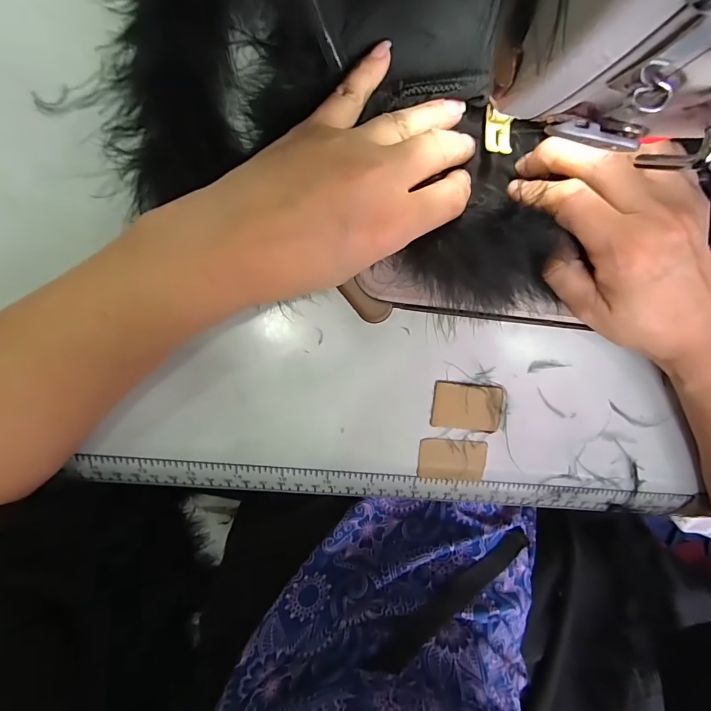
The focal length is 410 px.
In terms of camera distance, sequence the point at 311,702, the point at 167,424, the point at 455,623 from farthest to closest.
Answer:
1. the point at 455,623
2. the point at 311,702
3. the point at 167,424

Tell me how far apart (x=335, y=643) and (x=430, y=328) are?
329mm

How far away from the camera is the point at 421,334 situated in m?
0.224

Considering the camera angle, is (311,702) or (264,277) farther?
(311,702)

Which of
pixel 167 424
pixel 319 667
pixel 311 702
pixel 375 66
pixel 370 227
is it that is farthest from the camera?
pixel 319 667

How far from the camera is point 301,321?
0.715 feet

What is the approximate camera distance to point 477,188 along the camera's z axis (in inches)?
8.42

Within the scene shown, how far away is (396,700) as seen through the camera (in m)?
0.263

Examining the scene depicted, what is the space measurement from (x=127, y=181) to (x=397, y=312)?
0.140m

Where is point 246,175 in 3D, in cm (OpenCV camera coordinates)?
(-4.3, -7.1, 16.5)

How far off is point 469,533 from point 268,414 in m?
0.316

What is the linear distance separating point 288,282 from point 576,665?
663 mm

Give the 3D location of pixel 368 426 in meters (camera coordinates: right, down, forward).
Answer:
(0.007, 0.040, 0.228)

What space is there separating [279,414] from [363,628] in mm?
284

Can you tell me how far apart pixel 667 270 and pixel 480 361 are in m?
0.094

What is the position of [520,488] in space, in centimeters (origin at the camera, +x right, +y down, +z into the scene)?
(9.9, 8.0, 24.0)

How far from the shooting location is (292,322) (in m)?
0.217

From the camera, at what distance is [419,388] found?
227 mm

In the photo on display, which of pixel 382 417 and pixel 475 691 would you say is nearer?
pixel 382 417

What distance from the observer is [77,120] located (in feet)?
0.667

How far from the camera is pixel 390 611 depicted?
39.0cm

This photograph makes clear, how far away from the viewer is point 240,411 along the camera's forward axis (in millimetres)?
219

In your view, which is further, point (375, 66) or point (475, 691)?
point (475, 691)
